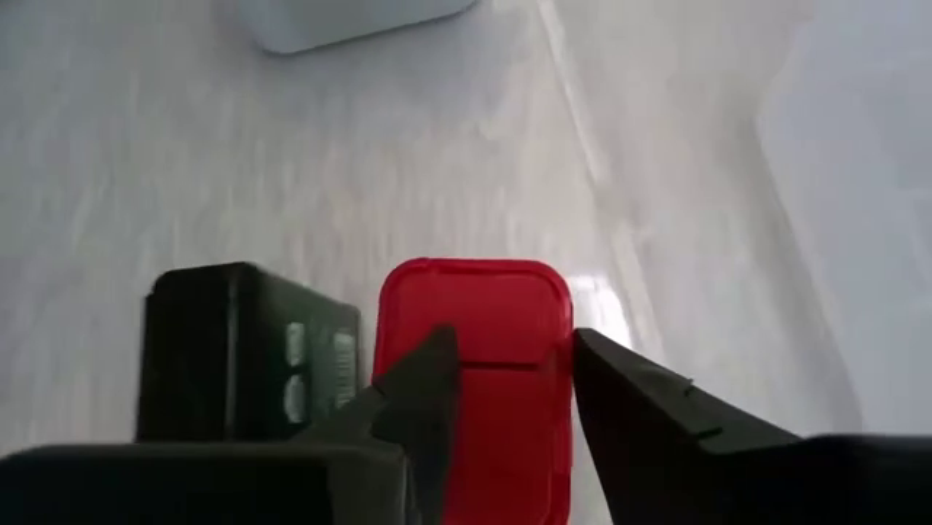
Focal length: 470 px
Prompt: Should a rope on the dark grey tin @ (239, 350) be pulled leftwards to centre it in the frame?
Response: No.

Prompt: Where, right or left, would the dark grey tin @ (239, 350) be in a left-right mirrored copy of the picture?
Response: Right.

